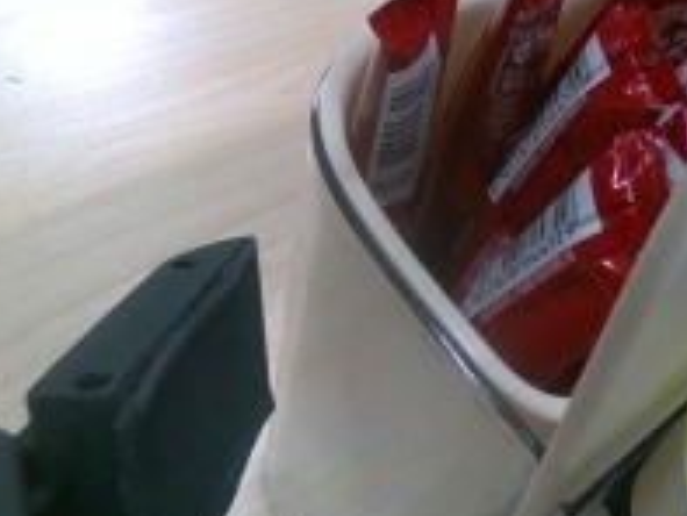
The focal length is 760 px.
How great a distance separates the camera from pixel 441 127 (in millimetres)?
133

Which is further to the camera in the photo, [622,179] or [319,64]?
[319,64]

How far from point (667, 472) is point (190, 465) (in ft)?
0.265

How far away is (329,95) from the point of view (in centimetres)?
11.7

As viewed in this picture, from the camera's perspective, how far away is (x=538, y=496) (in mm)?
86

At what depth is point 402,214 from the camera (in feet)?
0.447

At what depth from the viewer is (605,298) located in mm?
99

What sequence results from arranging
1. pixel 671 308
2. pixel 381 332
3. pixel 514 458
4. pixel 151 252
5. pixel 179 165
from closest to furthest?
pixel 671 308 → pixel 514 458 → pixel 381 332 → pixel 151 252 → pixel 179 165

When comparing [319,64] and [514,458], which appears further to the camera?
[319,64]

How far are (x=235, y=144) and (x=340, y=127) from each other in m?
0.188

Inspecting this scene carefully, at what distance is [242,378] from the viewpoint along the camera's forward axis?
86 mm

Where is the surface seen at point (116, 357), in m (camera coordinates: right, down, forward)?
(-0.018, 0.008, 0.066)

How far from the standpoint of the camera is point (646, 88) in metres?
0.108

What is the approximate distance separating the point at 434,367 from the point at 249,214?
182mm

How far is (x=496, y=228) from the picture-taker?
137 millimetres

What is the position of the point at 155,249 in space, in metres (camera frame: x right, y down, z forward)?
(-0.061, -0.003, 0.262)

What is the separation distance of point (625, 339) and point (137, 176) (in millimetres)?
240

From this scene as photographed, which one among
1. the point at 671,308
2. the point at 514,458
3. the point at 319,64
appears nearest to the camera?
the point at 671,308

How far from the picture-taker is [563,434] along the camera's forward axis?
0.072 meters

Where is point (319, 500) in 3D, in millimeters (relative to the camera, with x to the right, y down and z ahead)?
(-5, 54, 173)

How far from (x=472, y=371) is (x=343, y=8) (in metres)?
0.300

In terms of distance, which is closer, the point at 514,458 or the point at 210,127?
the point at 514,458
